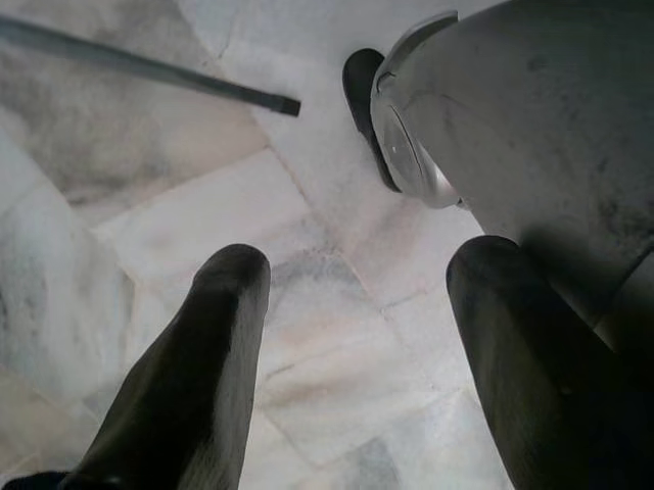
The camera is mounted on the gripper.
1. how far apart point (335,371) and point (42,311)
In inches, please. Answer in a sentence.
They're about 19 inches apart.
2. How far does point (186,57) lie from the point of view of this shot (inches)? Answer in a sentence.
The depth is 21 inches.
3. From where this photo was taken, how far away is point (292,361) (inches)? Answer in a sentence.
I'd estimate 26 inches.
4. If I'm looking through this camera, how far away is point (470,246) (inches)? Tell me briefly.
Roughly 4 inches.
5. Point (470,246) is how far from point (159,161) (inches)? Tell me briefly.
22 inches
